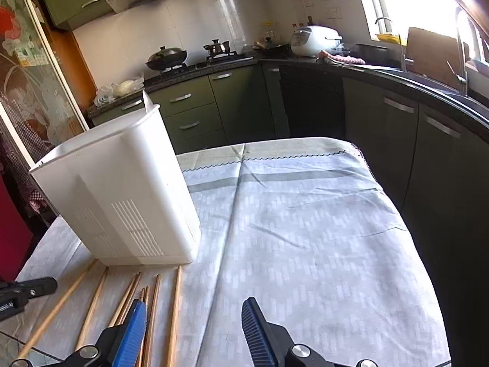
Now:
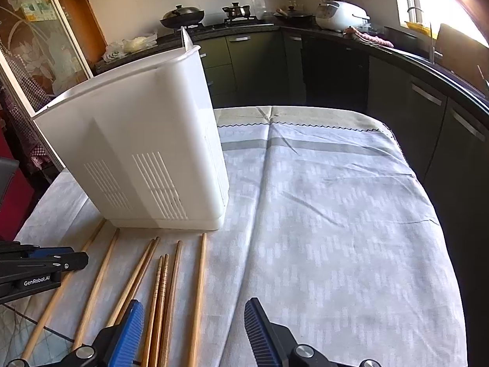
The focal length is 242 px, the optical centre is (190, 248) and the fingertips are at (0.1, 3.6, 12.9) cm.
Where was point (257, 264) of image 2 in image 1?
[224, 289]
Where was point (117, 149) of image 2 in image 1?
[99, 199]
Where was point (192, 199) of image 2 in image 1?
[164, 238]
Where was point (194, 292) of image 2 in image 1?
[171, 317]
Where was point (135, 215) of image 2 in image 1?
[120, 254]
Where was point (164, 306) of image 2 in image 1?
[146, 329]
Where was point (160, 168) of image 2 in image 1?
[135, 212]
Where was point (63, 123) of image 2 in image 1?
[55, 177]
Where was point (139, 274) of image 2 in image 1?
[125, 304]
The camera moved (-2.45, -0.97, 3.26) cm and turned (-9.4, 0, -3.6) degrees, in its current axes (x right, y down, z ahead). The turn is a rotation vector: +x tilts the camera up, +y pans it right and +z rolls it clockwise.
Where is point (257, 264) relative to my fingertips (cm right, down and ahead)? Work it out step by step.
Match in image 1: (224, 289)
Lens distortion: small
Corrected for the turn = (224, 289) rotated by (9.4, 0, 3.6) degrees = (222, 251)
Disparity in x = 222 - 257 = -35 px
Pixels from centre = 222 - 190 = 32 px
Depth = (focal length × move right - pixels from centre × move ahead) / disparity = (242 × (-2.45) - 32 × 3.26) / (-35) = (-592.9 - 104.32) / (-35) = -697.22 / (-35) = 19.9 cm
Right of the camera = (x - centre x) × depth / focal length = (257 - 190) × 19.9 / 242 = 5.5 cm
Down from the camera = (y - centre y) × depth / focal length = (264 - 248) × 19.9 / 242 = 1.3 cm
Offset = (right, down, depth) - fingertips = (5.5, 1.3, 19.9) - (0.1, 3.6, 12.9) = (5.4, -2.3, 7.0) cm
Is that point where the fingertips would close? no
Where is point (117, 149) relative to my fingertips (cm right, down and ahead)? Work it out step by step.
Match in image 1: (99, 199)
Lens distortion: large, but it mostly cancels out here
Corrected for the turn = (99, 199) rotated by (9.4, 0, 3.6) degrees = (99, 150)
Disparity in x = 99 - 117 = -18 px
Pixels from centre = 99 - 190 = -91 px
Depth = (focal length × move right - pixels from centre × move ahead) / disparity = (242 × (-2.45) - (-91) × 3.26) / (-18) = (-592.9 - (-296.66)) / (-18) = -296.24 / (-18) = 16.5 cm
Right of the camera ≈ -5.5 cm
Down from the camera ≈ -7.3 cm
Offset = (right, down, depth) - fingertips = (-5.5, -7.3, 16.5) - (0.1, 3.6, 12.9) = (-5.6, -10.9, 3.6) cm
Is that point where the fingertips would close? no
